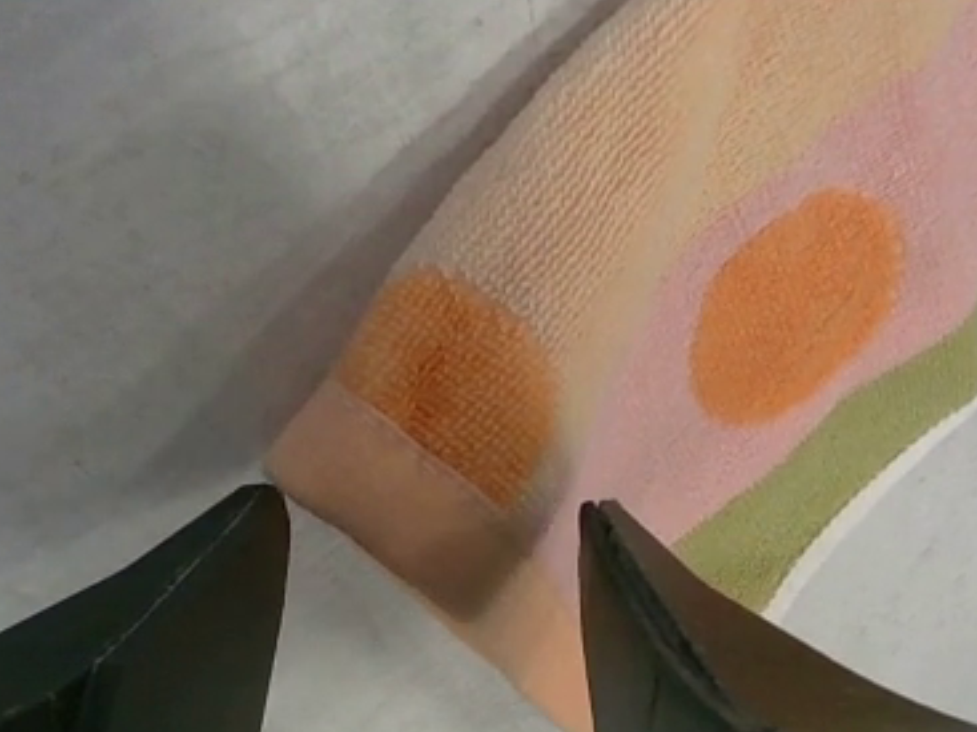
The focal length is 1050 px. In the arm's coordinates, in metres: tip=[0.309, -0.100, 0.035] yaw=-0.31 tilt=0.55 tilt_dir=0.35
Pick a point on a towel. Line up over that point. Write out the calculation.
Towel: pixel (962, 54)
Going straight down, the gripper lands at: (419, 506)
Error right in the picture ≈ 0.106 m
Error up in the picture ≈ 0.051 m
Picture right, in the arm's axes = (cos(yaw), sin(yaw)) = (cos(-0.31), sin(-0.31)) = (0.952, -0.305)
Picture up, in the arm's axes = (-sin(yaw), cos(yaw)) = (0.305, 0.952)
Move = error right × picture right + error up × picture up = 0.106 × (0.952, -0.305) + 0.051 × (0.305, 0.952) = (0.116, 0.016) m
Goal = tip + move = (0.309, -0.100) + (0.116, 0.016) = (0.425, -0.084) m
Distance to move = √(0.116² + 0.016²) = 0.117 m
Lined up to begin with (within 0.02 m)? 0.117 ≥ 0.02, so no
